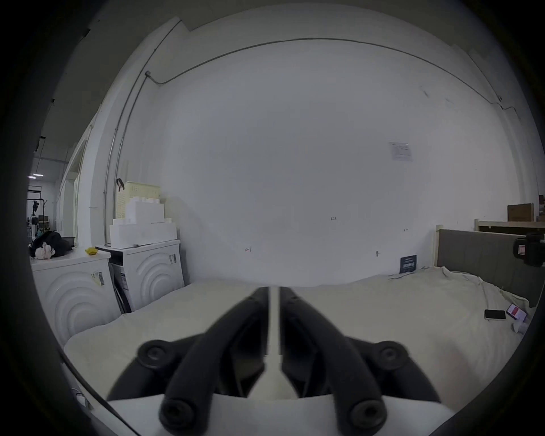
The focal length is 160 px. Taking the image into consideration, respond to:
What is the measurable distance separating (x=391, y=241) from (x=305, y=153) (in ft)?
3.075

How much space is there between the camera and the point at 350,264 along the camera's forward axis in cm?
105.9

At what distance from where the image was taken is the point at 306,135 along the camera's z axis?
3.710 feet

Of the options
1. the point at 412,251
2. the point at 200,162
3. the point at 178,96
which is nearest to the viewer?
the point at 412,251

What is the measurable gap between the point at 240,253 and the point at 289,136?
0.991 meters

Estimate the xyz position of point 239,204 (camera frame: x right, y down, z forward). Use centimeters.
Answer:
(-25.7, -10.9, 122.8)

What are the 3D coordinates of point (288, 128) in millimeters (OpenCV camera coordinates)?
(126, -721, 1156)

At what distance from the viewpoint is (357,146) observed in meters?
1.056

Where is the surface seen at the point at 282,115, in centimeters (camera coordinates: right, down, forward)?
(7.7, -86.1, 116.5)

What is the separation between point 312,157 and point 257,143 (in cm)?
45.5

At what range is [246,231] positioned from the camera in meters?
1.215

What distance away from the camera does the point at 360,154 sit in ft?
3.453

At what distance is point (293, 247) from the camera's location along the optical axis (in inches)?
45.05

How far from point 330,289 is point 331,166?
86.7 centimetres

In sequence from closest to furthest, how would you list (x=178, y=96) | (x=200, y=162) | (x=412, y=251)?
(x=412, y=251) → (x=200, y=162) → (x=178, y=96)

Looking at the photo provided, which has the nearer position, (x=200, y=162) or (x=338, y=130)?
(x=338, y=130)

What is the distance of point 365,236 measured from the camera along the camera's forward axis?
1045 mm

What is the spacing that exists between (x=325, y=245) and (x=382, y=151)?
34.66 inches

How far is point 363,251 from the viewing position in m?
1.043

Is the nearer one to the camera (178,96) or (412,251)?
(412,251)

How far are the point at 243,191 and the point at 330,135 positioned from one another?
2.665 ft

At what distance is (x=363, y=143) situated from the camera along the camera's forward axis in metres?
1.046

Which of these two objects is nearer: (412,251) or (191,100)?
(412,251)
